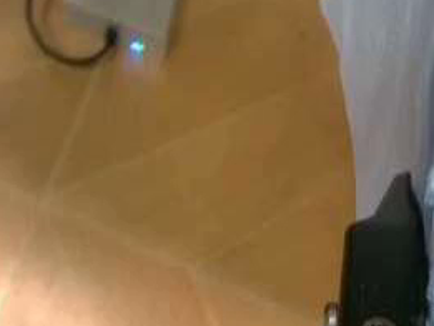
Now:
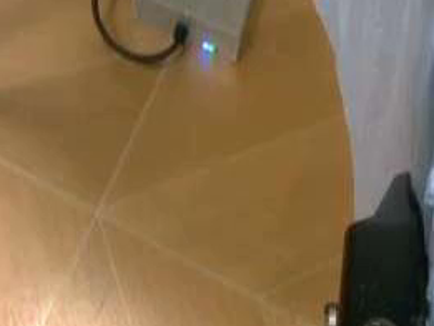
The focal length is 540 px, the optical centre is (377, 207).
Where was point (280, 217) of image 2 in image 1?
[208, 196]
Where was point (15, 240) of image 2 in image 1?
out of view
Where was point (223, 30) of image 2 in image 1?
[151, 31]
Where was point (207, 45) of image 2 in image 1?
[136, 45]
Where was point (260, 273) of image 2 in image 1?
[191, 247]
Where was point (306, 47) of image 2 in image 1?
[229, 41]
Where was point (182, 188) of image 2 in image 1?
[118, 176]
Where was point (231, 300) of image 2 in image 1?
[166, 271]
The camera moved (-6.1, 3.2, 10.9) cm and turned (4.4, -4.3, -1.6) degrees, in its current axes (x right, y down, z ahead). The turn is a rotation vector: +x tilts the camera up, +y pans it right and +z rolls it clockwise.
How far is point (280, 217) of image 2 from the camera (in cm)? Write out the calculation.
Match in image 1: (208, 196)
Lens distortion: small
Without the rotation = (208, 196) rotated by (-4.4, 4.3, 1.6) degrees = (251, 233)
Disparity in x = 251 - 280 = -29 px
Pixels from centre = 251 - 377 = -126 px
Depth = (focal length × move right - pixels from centre × move ahead) / disparity = (540 × (-6.1) - (-126) × 10.9) / (-29) = (-3294 - (-1373.4)) / (-29) = -1920.6 / (-29) = 66.2 cm
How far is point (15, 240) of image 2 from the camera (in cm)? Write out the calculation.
Match in image 1: out of view, so can't triangulate
Depth by eye ≈ 55.2 cm
